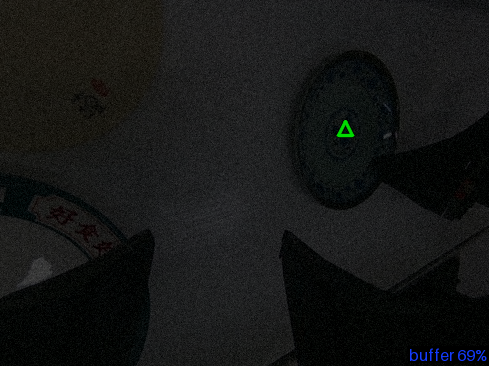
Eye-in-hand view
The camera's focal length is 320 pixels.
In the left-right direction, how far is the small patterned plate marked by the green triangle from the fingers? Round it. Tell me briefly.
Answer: 12 cm right, approximately.
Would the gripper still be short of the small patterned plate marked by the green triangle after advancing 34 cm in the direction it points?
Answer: no
